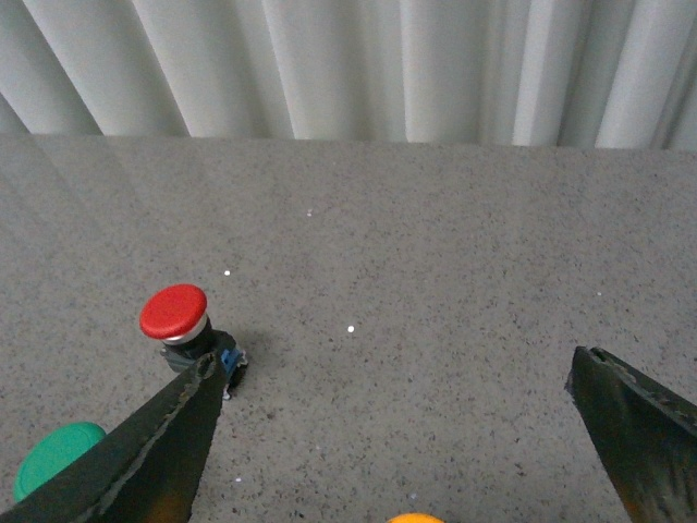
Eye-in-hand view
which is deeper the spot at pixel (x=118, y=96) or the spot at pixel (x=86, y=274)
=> The spot at pixel (x=118, y=96).
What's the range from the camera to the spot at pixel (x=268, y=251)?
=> 0.391m.
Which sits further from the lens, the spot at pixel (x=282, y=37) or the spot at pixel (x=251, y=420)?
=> The spot at pixel (x=282, y=37).
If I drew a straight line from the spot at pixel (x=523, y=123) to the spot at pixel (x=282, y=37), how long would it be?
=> 0.272m.
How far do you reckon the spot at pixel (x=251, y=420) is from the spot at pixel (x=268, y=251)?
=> 0.162m.
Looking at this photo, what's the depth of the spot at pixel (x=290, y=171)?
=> 0.483m.
